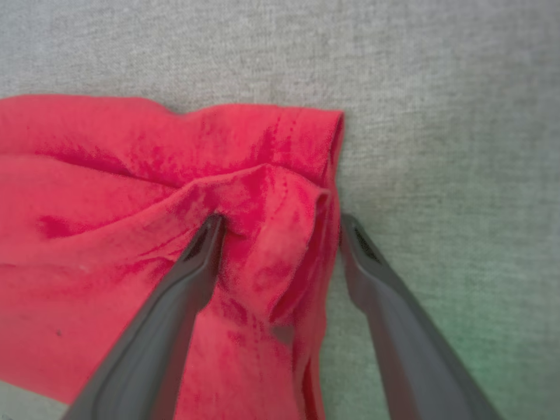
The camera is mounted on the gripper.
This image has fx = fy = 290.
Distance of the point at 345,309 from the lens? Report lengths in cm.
Its depth is about 9.4 cm.
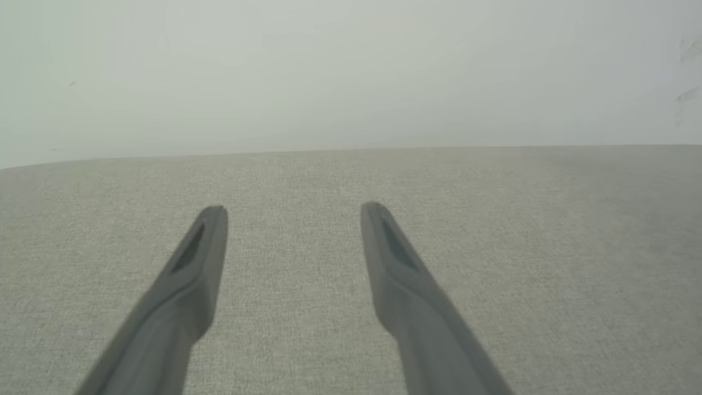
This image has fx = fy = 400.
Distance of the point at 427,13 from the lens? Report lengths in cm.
Its depth is about 60.0 cm.
